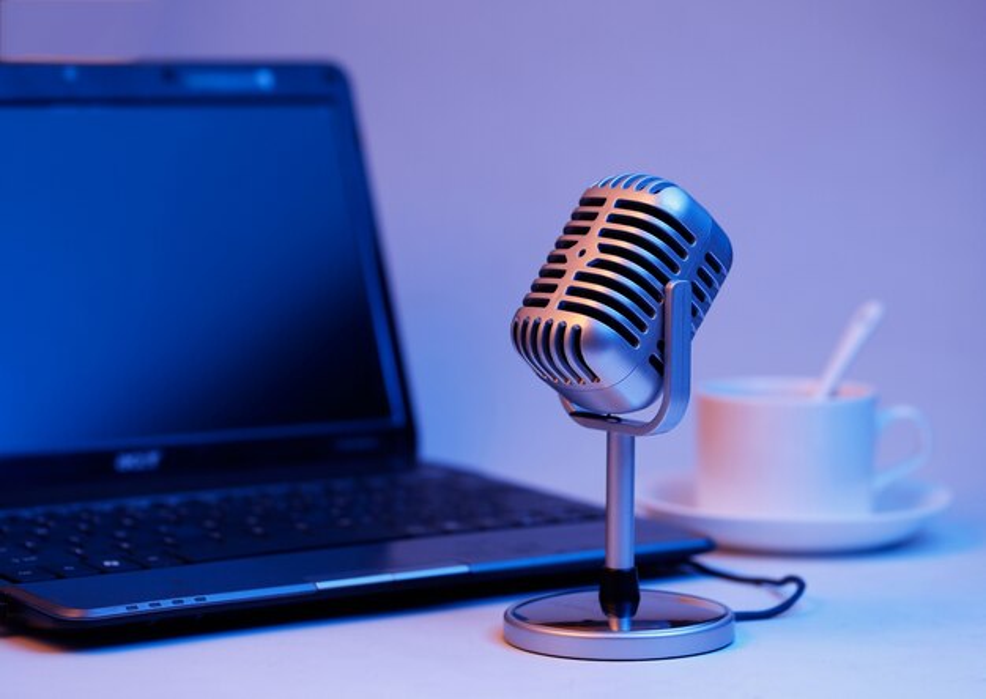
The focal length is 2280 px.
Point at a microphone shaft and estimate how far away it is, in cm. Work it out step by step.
Position in the image: (619, 501)
Edge pixels: (619, 433), (621, 569)
Span in the image = √((621 − 619)² + (569 − 433)²) = 136 px
Physical span ≈ 5.4 cm
Depth = focal length × physical span / span in the image = 2280 × 5.4 / 136 = 90.5 cm
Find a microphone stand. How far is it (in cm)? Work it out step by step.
Position in the image: (621, 589)
Edge pixels: (605, 658), (678, 281)
Span in the image = √((678 − 605)² + (658 − 281)²) = 384 px
Physical span ≈ 15.3 cm
Depth = focal length × physical span / span in the image = 2280 × 15.3 / 384 = 90.8 cm
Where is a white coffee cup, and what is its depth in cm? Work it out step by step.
Position in the image: (796, 447)
Edge pixels: (698, 447), (928, 447)
Span in the image = 928 − 698 = 230 px
Physical span ≈ 11.3 cm
Depth = focal length × physical span / span in the image = 2280 × 11.3 / 230 = 112.0 cm
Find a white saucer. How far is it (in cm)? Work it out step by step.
Position in the image: (802, 531)
Edge pixels: (644, 512), (947, 506)
Span in the image = √((947 − 644)² + (512 − 506)²) = 303 px
Physical span ≈ 14.6 cm
Depth = focal length × physical span / span in the image = 2280 × 14.6 / 303 = 109.9 cm
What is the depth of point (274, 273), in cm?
124.3
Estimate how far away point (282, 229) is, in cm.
125.2
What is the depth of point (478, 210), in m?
1.425
